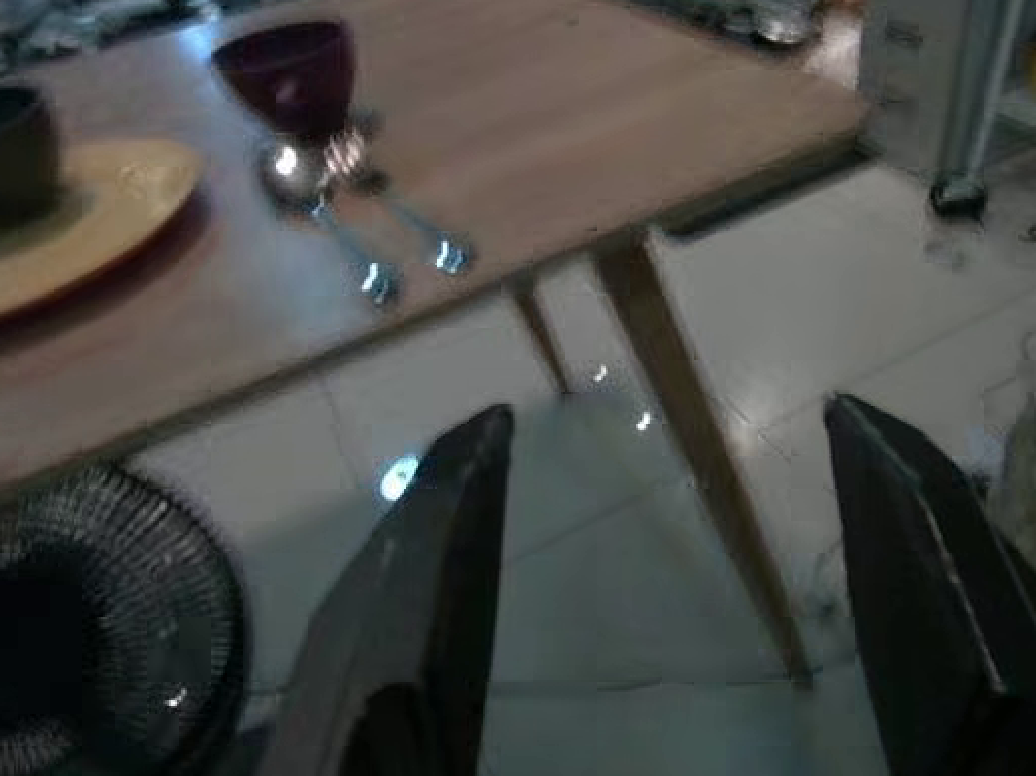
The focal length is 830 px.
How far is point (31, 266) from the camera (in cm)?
42.4
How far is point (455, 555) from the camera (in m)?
0.076
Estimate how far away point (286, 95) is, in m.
0.486
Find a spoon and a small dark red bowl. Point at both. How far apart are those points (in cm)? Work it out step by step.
Spoon: at (290, 171), depth ≈ 47.3 cm
Small dark red bowl: at (290, 71), depth ≈ 47.8 cm
Gap in the image plane ≈ 6.0 cm
Depth gap = 47.8 - 47.3 = 0.5 cm
Total distance = √(gap in the image plane² + depth gap²) = √(6.0² + 0.5²) = 6.0 cm
